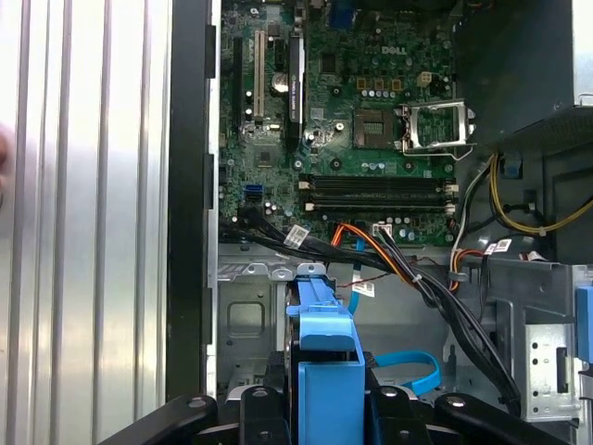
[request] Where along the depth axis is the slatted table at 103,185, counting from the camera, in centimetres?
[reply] Around 37.1 centimetres
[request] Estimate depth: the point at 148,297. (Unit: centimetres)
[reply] Around 37.0 centimetres
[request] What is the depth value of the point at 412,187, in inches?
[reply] Around 14.5 inches
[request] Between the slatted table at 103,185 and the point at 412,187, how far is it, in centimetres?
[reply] Around 31.3 centimetres
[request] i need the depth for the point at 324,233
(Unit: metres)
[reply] Around 0.362 metres
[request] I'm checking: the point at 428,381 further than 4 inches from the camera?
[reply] Yes
